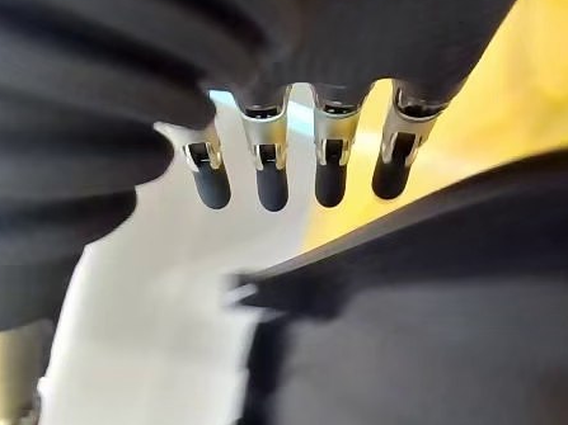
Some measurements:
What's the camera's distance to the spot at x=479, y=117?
Roughly 21.9 centimetres.
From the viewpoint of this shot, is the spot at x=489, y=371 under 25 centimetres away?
Yes.
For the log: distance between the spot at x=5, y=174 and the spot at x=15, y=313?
I get 8.1 centimetres.
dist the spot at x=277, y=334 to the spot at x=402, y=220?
13.8 centimetres
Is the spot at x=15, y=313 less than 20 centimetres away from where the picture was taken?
Yes.
